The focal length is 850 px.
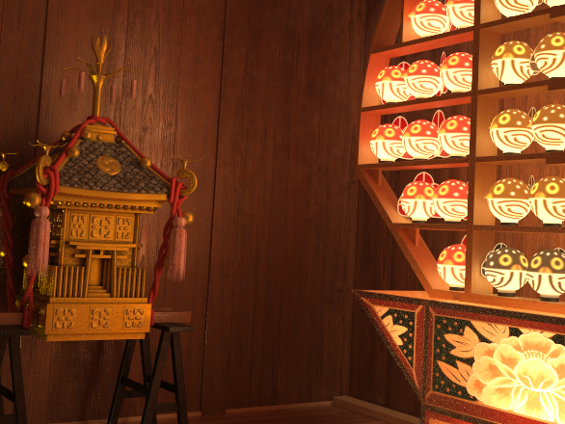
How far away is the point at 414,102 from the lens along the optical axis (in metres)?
3.01

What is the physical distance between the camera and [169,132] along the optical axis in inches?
145

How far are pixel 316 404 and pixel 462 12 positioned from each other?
2091mm

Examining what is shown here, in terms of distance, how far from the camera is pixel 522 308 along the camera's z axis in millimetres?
2558

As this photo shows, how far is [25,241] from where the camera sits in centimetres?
336

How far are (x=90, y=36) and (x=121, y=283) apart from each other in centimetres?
109

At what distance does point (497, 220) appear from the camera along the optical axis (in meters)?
3.48

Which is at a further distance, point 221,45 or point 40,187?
point 221,45

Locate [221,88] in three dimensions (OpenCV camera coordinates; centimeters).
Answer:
(-28, -56, 382)

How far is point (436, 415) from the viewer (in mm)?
2660

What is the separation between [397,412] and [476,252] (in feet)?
4.39

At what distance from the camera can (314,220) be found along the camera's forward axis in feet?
13.5

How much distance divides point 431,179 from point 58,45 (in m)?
1.58

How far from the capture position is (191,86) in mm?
3749

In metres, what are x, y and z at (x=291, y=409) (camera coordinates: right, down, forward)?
(0.04, 0.91, 4.01)

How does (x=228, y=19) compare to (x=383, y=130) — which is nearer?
(x=383, y=130)

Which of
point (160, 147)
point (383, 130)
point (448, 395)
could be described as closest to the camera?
point (448, 395)

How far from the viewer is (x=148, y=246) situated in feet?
12.0

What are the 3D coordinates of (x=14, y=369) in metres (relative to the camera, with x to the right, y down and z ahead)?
(-0.89, 0.52, 2.88)

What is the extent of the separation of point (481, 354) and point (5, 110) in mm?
2009

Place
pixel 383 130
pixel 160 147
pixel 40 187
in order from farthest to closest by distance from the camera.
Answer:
1. pixel 160 147
2. pixel 383 130
3. pixel 40 187

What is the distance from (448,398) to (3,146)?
6.27 feet

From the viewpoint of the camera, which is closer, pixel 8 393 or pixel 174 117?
pixel 8 393
